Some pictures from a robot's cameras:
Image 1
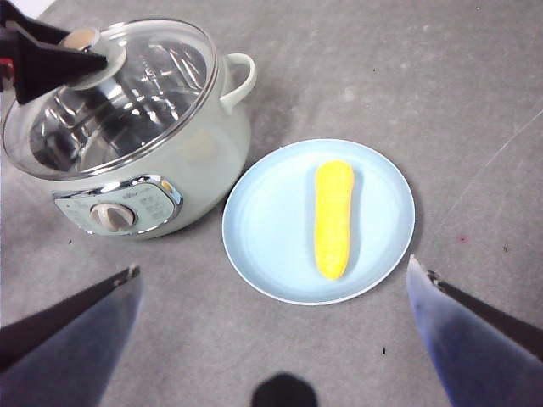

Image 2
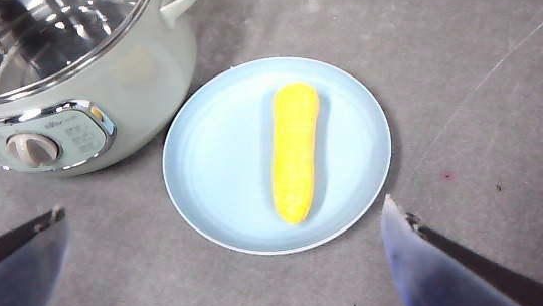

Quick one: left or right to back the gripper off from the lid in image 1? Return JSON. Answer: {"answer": "right"}
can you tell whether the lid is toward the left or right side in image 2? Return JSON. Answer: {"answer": "left"}
